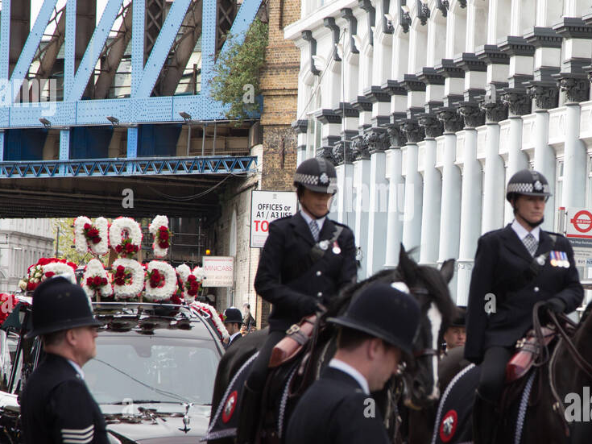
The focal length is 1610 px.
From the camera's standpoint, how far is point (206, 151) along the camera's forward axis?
219 feet

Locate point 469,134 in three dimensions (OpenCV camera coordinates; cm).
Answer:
(482, -242, 4457)

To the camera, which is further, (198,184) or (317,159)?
(198,184)

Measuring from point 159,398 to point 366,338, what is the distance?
10369mm

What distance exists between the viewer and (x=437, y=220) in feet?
158

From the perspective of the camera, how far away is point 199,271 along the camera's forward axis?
19.2 meters

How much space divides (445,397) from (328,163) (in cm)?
181

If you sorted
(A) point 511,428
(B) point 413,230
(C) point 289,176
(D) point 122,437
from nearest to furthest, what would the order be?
(A) point 511,428 < (D) point 122,437 < (B) point 413,230 < (C) point 289,176

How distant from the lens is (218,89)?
62977 millimetres

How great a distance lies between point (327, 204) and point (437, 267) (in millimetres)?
1237

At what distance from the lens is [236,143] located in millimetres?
66531

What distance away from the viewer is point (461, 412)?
422 inches

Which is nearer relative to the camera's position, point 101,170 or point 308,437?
point 308,437

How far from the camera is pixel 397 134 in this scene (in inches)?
1998

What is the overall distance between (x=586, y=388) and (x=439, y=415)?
1.82m

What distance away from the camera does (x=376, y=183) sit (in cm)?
5251

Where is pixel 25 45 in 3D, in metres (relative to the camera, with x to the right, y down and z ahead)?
(-11.33, -7.39, 67.98)

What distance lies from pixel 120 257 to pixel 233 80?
4499 cm

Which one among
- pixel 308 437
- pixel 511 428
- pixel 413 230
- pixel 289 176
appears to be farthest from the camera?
pixel 289 176

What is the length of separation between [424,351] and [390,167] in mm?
42962

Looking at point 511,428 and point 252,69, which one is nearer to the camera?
point 511,428

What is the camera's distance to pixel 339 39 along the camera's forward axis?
5677 cm

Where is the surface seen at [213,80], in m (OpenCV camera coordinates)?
(-3.22, -5.54, 63.37)
